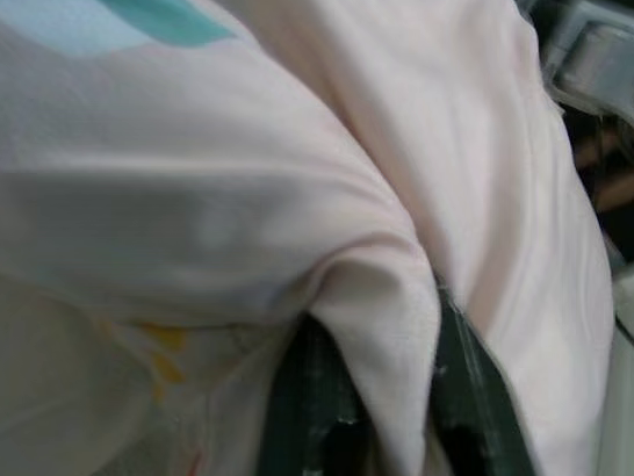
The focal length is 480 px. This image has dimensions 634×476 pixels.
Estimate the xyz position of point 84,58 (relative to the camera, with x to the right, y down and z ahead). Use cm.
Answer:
(-3.1, -2.4, 6.5)

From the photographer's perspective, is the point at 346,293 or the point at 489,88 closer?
the point at 346,293

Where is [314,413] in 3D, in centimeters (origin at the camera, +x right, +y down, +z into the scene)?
(0.0, 2.3, 6.4)

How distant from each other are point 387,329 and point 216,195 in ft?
0.099

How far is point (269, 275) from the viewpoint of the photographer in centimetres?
7.2

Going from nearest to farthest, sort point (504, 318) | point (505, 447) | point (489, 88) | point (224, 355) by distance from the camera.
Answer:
point (505, 447) < point (224, 355) < point (504, 318) < point (489, 88)

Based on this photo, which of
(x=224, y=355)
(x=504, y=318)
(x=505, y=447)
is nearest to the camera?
(x=505, y=447)

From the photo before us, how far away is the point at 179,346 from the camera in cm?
8.4

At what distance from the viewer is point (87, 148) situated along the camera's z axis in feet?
0.212

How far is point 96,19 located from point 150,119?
17 mm

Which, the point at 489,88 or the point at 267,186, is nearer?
the point at 267,186

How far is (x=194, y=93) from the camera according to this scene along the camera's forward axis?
0.067m

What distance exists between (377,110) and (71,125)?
0.053m

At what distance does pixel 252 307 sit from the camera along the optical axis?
7.5 centimetres

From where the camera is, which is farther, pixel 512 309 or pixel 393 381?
pixel 512 309

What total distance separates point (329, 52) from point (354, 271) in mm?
46

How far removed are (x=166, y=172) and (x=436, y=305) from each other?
43mm

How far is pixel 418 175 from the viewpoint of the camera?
93mm

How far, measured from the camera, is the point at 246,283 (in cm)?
7.2

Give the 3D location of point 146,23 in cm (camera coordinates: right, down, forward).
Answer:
(-2.4, -3.1, 6.9)

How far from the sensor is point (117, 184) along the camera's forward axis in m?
0.065

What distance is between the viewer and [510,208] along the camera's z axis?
120mm

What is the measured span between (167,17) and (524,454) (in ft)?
0.261
